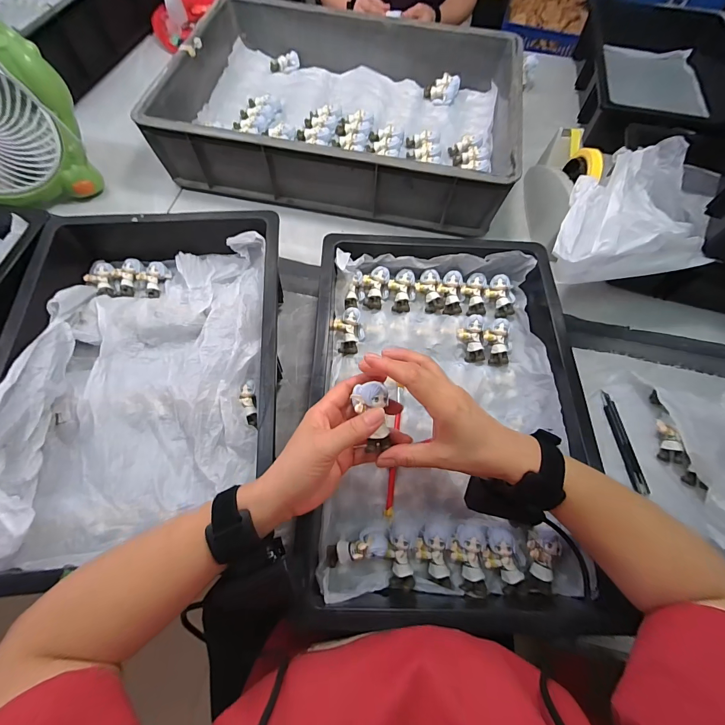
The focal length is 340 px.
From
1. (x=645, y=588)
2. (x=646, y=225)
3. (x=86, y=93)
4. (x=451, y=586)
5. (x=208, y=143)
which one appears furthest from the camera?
(x=86, y=93)

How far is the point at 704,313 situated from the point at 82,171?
39.91 inches

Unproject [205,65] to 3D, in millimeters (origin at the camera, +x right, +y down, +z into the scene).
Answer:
(-289, -546, 627)

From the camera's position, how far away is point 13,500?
32.6cm

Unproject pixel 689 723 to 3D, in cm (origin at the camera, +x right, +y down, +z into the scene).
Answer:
(19.5, 21.5, 20.3)

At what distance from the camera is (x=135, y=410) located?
425 mm

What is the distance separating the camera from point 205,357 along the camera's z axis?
0.420m

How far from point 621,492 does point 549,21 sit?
2.044m

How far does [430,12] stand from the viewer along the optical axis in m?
0.786

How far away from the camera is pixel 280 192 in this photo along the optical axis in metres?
0.580

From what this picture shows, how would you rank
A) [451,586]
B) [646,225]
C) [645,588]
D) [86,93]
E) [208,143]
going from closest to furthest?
[645,588] < [451,586] < [646,225] < [208,143] < [86,93]

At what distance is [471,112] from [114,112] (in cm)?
72.2

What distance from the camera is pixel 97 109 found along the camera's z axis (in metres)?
0.697

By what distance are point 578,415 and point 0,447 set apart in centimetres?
62.2

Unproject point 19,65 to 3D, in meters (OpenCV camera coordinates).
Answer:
(-0.462, -0.400, 0.460)

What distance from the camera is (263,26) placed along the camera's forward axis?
68.2cm

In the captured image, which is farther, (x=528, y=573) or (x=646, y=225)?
(x=646, y=225)

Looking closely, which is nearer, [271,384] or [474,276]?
[271,384]

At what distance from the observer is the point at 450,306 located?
49.3 centimetres

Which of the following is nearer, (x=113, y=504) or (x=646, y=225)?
(x=113, y=504)

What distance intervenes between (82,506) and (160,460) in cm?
8.8

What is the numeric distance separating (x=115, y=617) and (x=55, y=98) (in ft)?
2.238

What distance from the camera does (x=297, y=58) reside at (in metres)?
0.715
